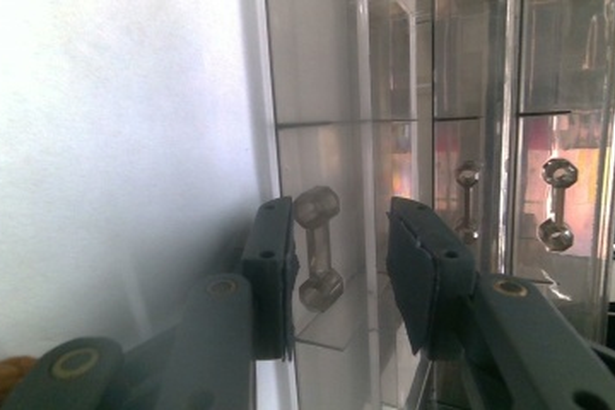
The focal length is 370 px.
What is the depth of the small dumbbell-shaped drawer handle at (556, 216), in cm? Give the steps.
True size: about 3.8 cm
Edge pixels: (554, 250), (561, 158)
Size in the image = sqrt((561 - 554)^2 + (250 - 158)^2) = 92 px
Depth = focal length * true size / size in the image = 370 * 3.8 / 92 = 15.3 cm
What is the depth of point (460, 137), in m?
0.159
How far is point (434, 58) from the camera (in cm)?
15.6
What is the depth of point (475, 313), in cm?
6.1
